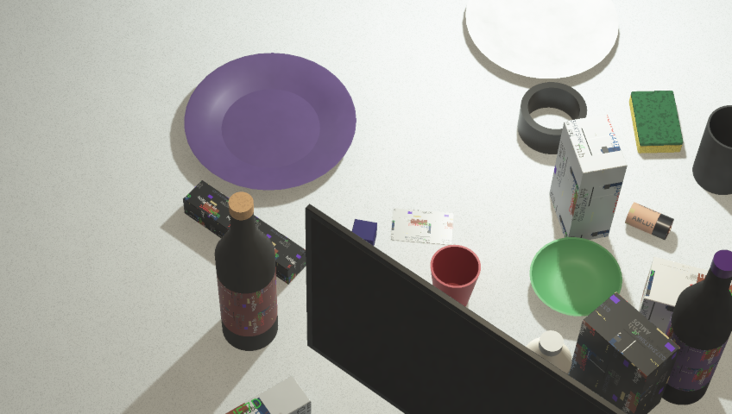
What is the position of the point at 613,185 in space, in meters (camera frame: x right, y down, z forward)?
(0.333, -0.028, 2.181)

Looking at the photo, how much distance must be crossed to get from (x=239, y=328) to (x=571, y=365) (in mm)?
440

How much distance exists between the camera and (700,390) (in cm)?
211.9

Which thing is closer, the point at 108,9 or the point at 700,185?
the point at 700,185

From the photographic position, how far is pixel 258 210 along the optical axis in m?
2.302

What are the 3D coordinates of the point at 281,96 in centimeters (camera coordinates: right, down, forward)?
(-12.5, -16.5, 241.3)

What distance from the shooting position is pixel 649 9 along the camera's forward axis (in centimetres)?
253.0

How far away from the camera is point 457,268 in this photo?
7.261 ft

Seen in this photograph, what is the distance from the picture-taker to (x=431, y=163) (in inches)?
92.73

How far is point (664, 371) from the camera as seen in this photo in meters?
2.042

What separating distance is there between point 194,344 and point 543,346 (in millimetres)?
479

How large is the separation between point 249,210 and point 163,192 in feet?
1.326

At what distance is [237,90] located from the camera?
7.917 ft

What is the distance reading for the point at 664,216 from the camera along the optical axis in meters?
2.275

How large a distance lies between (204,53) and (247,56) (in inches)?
2.97

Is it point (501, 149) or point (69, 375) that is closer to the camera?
point (69, 375)

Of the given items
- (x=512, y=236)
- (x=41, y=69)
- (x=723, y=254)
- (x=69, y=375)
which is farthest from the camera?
(x=41, y=69)
